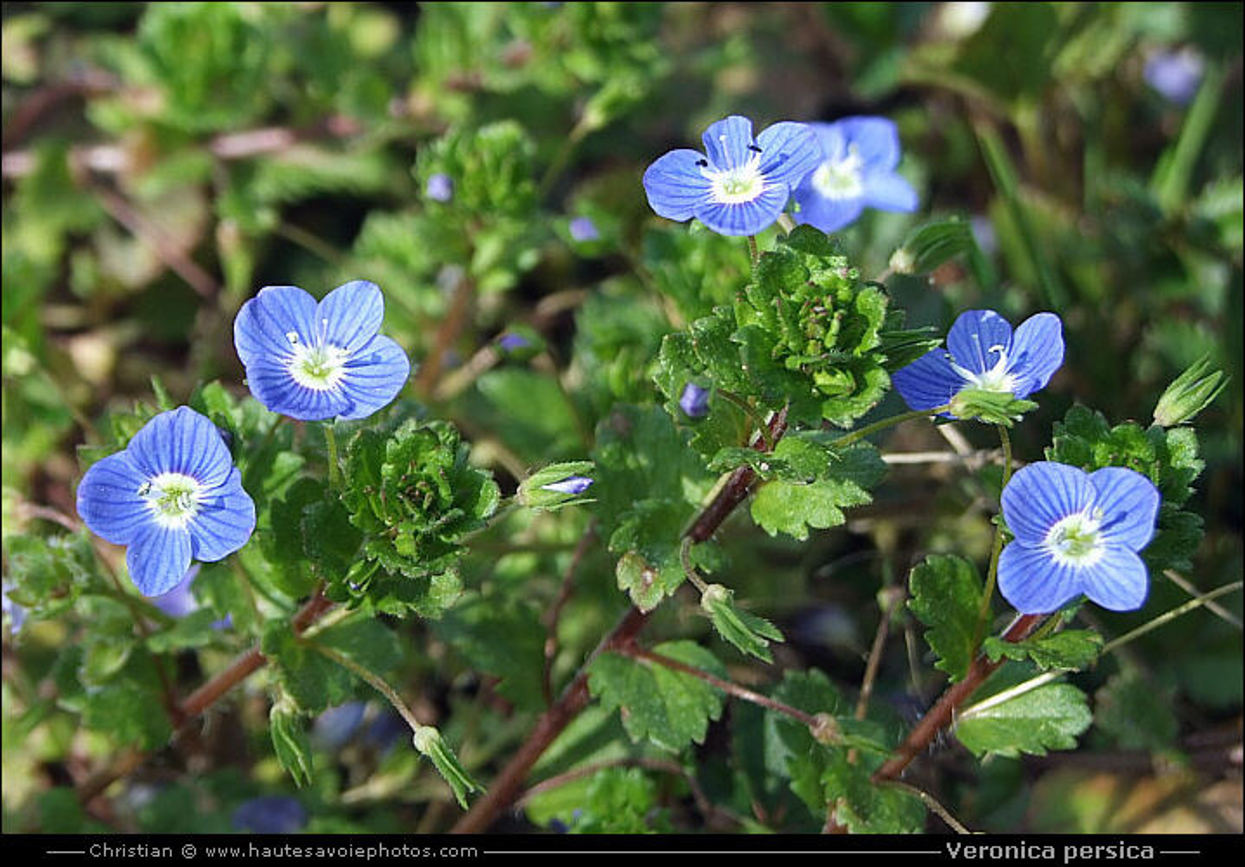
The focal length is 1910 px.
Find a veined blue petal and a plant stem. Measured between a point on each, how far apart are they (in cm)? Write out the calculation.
Veined blue petal: pixel (181, 448), depth ≈ 11.6 cm
Plant stem: pixel (609, 642), depth ≈ 13.0 cm
Gap across the image ≈ 2.9 cm
Depth gap = 13.0 - 11.6 = 1.4 cm
Distance = sqrt(gap across the image^2 + depth gap^2) = sqrt(2.9^2 + 1.4^2) = 3.2 cm
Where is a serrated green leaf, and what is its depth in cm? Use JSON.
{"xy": [659, 694], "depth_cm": 12.8}
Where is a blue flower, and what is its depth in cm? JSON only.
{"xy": [169, 500], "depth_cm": 11.6}
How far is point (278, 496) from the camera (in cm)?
12.2
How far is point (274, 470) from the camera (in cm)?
12.4
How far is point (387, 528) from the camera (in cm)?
11.5
